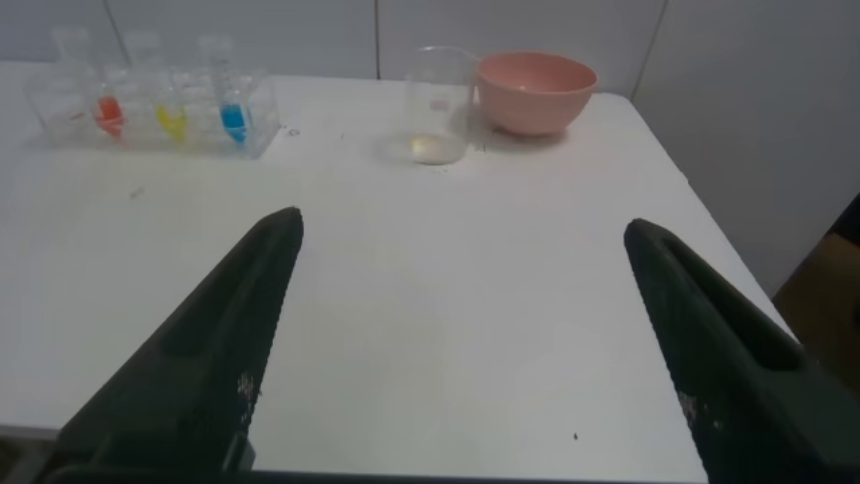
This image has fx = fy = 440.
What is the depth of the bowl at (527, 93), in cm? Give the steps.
Physical size ~ 12.6 cm
Edges: (479, 93), (590, 93)
Size in pixels = 590 - 479 = 111 px
Distance = focal length * physical size / size in pixels = 440 * 12.6 / 111 = 49.9 cm
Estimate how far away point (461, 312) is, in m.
0.334
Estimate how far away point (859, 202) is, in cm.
77.0
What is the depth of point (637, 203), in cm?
45.1
